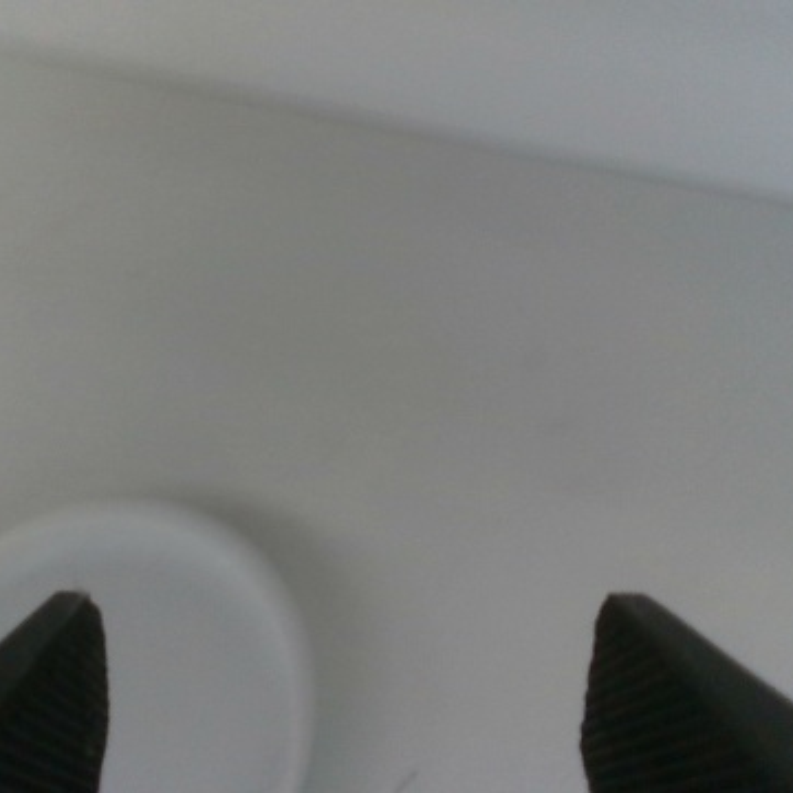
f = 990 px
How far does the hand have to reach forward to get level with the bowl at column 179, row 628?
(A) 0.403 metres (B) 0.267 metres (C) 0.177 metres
(B) 0.267 metres
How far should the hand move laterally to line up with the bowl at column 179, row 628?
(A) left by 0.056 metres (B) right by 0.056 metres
(A) left by 0.056 metres
